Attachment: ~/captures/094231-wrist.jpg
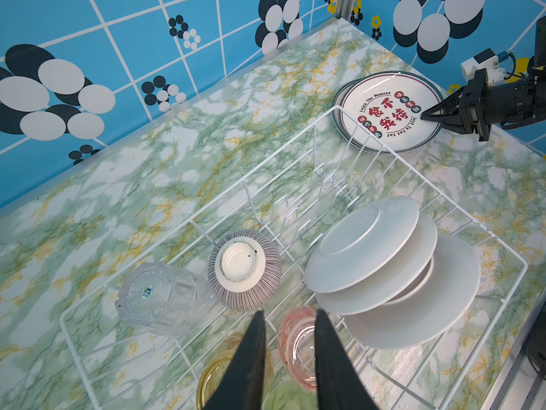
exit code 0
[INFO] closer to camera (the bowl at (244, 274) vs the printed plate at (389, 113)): The bowl.
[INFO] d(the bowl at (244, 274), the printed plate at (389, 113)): 433 millimeters.
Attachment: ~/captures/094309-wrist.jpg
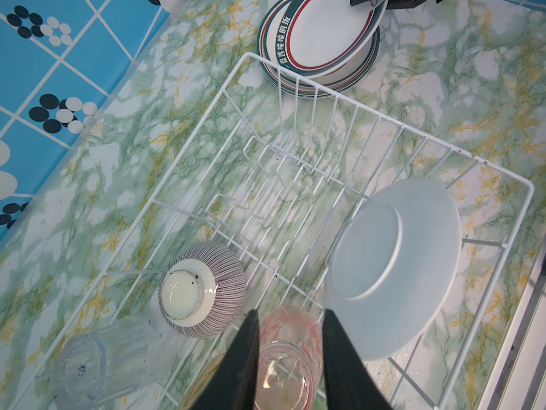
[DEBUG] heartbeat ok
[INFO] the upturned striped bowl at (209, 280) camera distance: 280 millimeters.
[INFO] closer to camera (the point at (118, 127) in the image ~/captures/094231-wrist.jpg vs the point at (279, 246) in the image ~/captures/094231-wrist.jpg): The point at (279, 246) in the image ~/captures/094231-wrist.jpg.
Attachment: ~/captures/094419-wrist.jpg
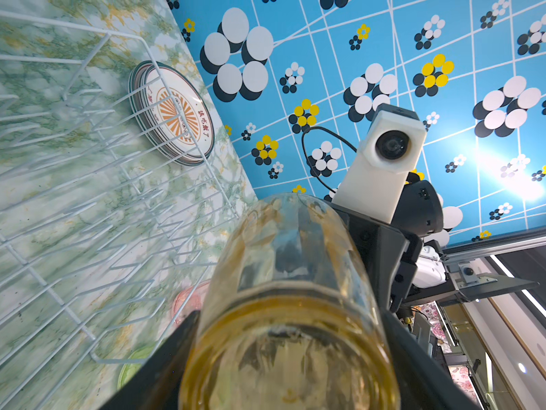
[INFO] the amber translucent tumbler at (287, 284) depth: 68 millimeters.
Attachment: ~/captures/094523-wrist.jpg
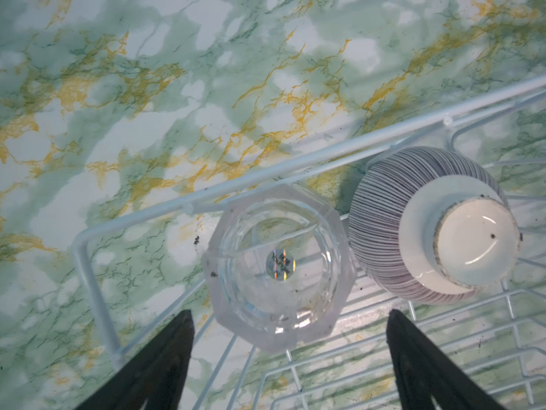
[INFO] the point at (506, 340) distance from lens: 215 millimeters.
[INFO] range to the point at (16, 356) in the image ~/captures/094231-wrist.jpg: 368 millimeters.
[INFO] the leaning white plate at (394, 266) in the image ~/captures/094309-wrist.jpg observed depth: 183 millimeters.
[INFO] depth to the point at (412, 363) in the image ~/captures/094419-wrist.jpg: 70 millimeters.
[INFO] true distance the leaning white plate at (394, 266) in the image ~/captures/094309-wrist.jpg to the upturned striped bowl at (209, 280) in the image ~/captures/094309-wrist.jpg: 201 millimeters.
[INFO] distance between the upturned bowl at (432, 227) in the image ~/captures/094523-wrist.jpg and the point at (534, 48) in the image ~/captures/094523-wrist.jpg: 209 millimeters.
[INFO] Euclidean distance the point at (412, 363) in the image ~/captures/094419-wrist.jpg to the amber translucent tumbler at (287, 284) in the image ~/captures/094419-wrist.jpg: 45 millimeters.
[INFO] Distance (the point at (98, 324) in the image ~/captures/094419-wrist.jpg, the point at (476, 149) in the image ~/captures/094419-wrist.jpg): 885 millimeters.
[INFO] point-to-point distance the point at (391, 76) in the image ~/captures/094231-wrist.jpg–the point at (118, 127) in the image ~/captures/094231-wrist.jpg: 619 millimeters.
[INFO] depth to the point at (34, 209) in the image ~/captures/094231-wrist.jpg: 447 millimeters.
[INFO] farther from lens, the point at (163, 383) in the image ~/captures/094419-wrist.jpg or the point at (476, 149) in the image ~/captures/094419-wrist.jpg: The point at (476, 149) in the image ~/captures/094419-wrist.jpg.
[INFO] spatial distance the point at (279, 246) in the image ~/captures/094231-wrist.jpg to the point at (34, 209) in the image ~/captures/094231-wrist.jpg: 445 millimeters.
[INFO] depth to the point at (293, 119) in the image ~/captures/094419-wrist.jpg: 691 millimeters.
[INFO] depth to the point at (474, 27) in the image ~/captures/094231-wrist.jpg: 452 millimeters.
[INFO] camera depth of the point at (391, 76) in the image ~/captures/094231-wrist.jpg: 504 millimeters.
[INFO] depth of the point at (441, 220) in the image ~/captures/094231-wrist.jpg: 409 millimeters.
